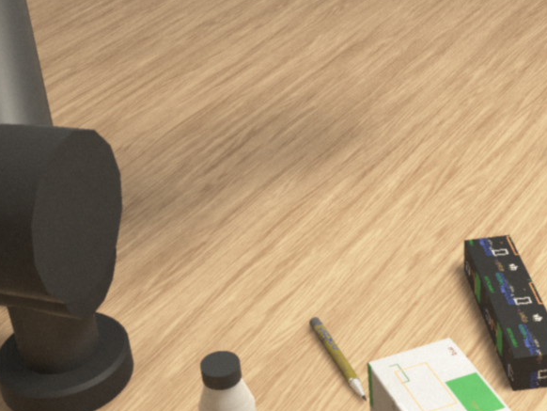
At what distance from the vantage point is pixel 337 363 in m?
0.96

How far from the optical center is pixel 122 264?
1.15 meters

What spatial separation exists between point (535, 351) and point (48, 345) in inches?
16.61

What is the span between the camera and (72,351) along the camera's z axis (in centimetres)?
93.7

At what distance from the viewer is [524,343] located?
0.92 metres

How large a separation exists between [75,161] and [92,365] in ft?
1.39

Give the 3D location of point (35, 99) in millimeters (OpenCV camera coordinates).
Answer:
(-137, -61, 604)

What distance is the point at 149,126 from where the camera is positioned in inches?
56.28

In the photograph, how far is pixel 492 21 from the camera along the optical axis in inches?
64.06

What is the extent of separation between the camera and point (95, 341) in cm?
96.0

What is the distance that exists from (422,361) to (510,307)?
317mm

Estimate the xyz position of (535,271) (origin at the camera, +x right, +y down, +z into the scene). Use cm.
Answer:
(26.3, 6.6, 107.1)

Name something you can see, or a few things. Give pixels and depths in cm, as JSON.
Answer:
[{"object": "box", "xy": [514, 314], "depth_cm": 95.3}, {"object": "marker", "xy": [336, 355], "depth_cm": 96.9}]

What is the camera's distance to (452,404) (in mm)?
634
